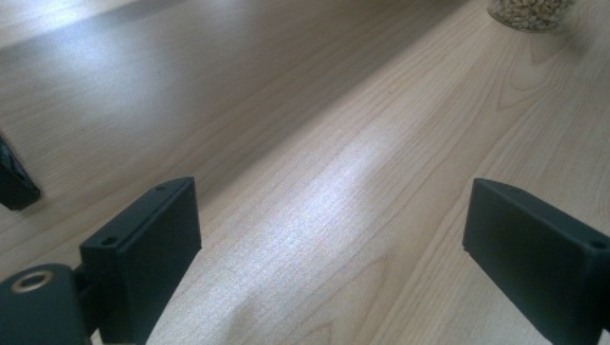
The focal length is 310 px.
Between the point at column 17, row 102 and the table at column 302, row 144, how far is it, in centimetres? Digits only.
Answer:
18.7
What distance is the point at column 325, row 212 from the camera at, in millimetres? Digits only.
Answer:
160
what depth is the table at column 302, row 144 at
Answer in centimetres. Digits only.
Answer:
18.6
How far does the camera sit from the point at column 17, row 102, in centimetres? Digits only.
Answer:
20.0
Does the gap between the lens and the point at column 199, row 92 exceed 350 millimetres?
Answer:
no
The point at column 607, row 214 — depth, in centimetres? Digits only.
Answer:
16.2
